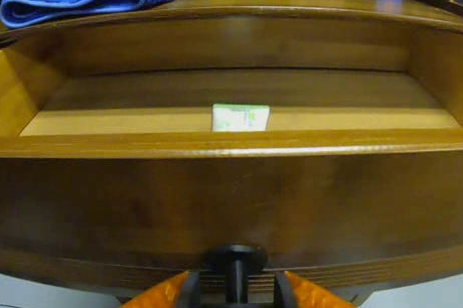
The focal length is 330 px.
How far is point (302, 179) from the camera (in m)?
0.117
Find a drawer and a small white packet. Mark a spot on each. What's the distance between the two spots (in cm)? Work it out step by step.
Drawer: at (233, 195), depth ~ 12.1 cm
Small white packet: at (239, 117), depth ~ 30.6 cm
Difference in the image plane ~ 5.3 cm
Depth difference = 30.6 - 12.1 = 18.5 cm
Straight-line distance = sqrt(difference in the image plane**2 + depth difference**2) = sqrt(5.3**2 + 18.5**2) = 19.2 cm
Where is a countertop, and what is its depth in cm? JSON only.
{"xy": [294, 5], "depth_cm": 26.7}
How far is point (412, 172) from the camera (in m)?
0.116
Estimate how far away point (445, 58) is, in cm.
32.6
